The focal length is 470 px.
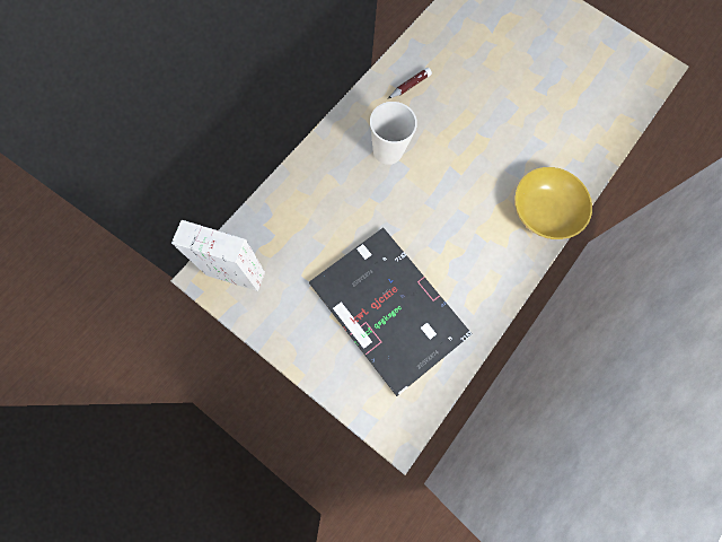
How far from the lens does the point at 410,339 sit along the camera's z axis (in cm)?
80.0

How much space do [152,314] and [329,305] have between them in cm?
101.6

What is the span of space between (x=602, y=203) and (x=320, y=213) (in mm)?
1341

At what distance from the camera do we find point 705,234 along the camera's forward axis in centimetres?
91.9

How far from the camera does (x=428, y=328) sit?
80.6 cm

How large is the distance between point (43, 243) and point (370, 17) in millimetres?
1346

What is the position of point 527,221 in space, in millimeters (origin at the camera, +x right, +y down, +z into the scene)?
(309, -91, 870)

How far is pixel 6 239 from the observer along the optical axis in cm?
163.2

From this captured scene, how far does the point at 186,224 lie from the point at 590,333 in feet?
3.025

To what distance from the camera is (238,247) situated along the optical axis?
0.656 metres

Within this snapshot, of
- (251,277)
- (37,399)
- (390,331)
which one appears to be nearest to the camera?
(251,277)

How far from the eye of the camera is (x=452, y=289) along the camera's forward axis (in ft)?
2.756

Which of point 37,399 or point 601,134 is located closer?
point 601,134

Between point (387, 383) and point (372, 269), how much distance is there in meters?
0.198

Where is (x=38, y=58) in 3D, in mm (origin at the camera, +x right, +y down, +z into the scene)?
(-474, -313, 691)

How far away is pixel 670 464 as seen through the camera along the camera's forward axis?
0.576 meters

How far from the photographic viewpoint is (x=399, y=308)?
81.3 centimetres

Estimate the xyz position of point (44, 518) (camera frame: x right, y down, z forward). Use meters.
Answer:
(-0.351, 0.275, 0.520)

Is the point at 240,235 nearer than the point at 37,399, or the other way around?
the point at 240,235

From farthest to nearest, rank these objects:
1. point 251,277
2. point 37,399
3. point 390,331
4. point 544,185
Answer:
point 37,399 > point 544,185 > point 390,331 > point 251,277

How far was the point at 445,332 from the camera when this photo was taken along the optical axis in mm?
806

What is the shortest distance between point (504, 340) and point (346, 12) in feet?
3.758
